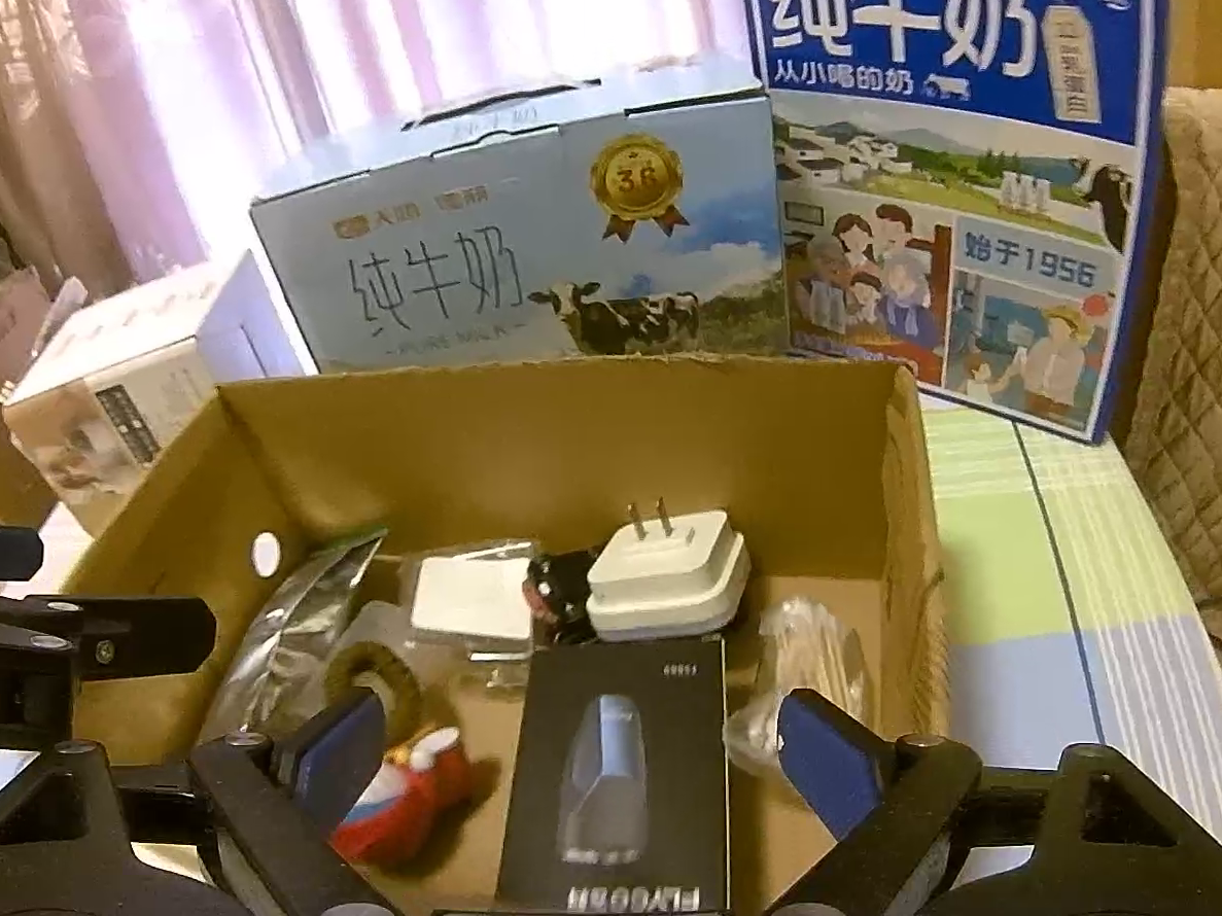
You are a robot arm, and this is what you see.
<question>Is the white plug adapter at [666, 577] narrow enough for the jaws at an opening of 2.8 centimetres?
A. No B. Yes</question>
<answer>A</answer>
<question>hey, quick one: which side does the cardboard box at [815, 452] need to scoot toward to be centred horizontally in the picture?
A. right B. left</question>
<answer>B</answer>
